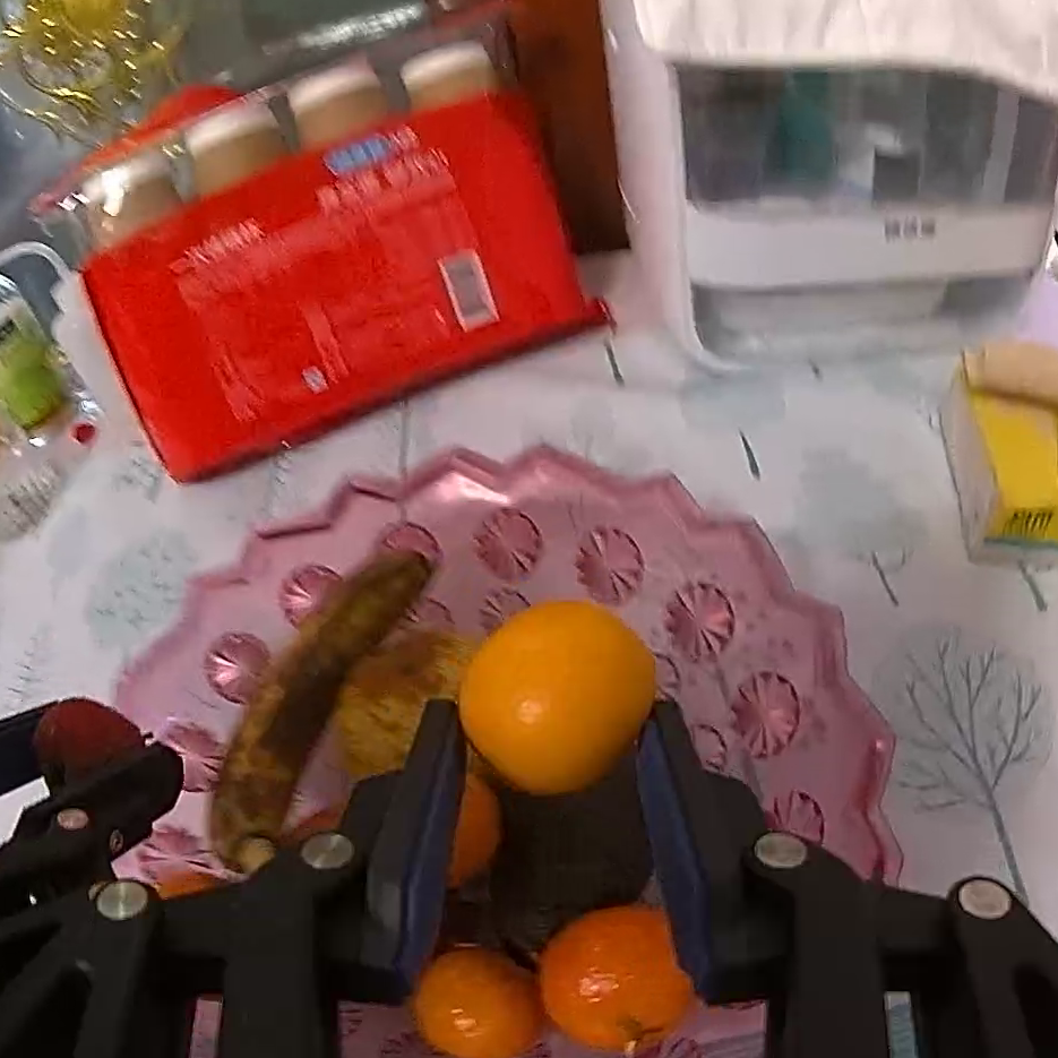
By true physical size, the smaller of the red package at (400, 258) and the large orange at (557, 691) is the large orange.
Sliding the large orange at (557, 691) over to the yellow tissue box at (1054, 482) would move it in the image in this vertical direction: up.
In this picture, the large orange at (557, 691) is positioned, with respect to the white covered appliance at (859, 53), to the left.
In this photo, the way the red package at (400, 258) must go, left or right, to reach the yellow tissue box at (1054, 482) is right.
Relative to the red package at (400, 258), the white covered appliance at (859, 53) in camera depth is closer.
